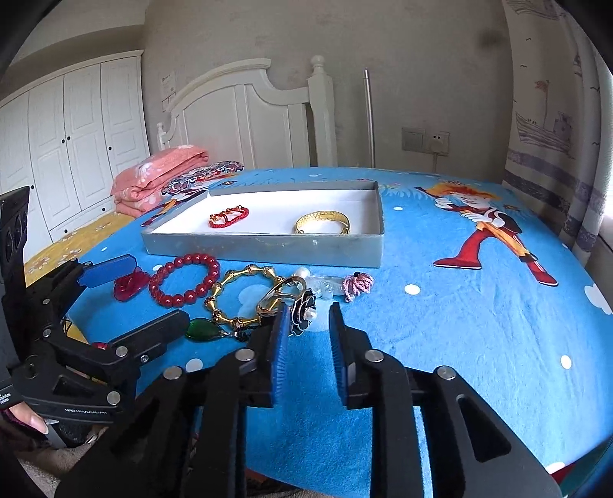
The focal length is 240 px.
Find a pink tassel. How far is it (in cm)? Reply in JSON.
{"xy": [358, 282], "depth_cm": 16.5}
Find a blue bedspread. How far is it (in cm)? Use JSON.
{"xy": [505, 327], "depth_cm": 12.0}
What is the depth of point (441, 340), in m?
0.127
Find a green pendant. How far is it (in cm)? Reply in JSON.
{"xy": [201, 331], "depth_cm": 14.9}
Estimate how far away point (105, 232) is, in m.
0.939
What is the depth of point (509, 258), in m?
0.186
